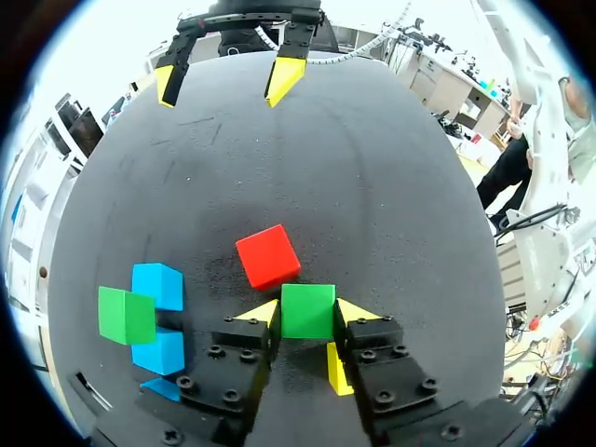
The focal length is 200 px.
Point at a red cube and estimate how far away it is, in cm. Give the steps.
Pixel: (267, 257)
Endpoints: (244, 268), (292, 248)
Span in the image = sqrt((292 - 244)^2 + (268 - 248)^2) = 52 px
Actual span: about 3.1 cm
Depth = focal length * actual span / span in the image = 200 * 3.1 / 52 = 11.9 cm
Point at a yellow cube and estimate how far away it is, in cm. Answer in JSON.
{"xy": [337, 368], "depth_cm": 8.6}
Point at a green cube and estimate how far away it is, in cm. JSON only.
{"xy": [307, 310], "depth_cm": 10.0}
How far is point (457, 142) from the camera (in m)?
1.234
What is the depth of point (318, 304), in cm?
10.2
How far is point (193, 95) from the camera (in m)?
0.246
